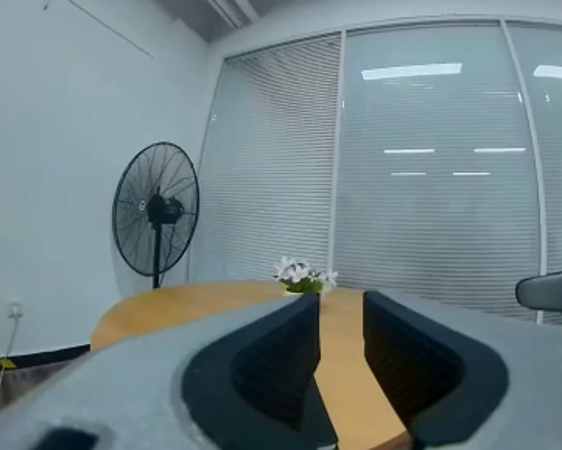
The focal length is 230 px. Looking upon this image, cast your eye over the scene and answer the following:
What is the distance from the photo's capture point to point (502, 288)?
2.751 feet

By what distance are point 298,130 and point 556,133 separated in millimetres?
1558

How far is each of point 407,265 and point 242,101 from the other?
5.210ft

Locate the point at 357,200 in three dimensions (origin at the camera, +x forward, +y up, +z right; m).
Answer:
(1.216, 0.128, 0.407)

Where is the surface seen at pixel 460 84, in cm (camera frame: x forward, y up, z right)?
(90.8, 77.1, 98.2)

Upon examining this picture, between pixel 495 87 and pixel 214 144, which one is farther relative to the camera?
pixel 214 144

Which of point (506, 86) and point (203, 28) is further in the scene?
point (203, 28)

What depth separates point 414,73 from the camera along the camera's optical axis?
103.8cm

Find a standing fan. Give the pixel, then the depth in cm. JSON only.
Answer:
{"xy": [158, 206], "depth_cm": 141.7}

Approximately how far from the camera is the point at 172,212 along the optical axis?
1460 mm

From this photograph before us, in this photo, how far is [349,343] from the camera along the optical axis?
0.583 m

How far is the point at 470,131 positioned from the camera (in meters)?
0.899

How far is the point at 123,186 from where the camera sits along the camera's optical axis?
50.18 inches

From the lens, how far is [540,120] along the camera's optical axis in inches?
26.81

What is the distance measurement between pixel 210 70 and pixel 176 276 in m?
1.724

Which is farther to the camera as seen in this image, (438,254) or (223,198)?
(223,198)

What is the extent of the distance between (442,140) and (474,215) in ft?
1.416

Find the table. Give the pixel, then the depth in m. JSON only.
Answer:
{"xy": [153, 315], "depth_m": 0.674}

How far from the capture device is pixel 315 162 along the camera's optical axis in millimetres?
1342
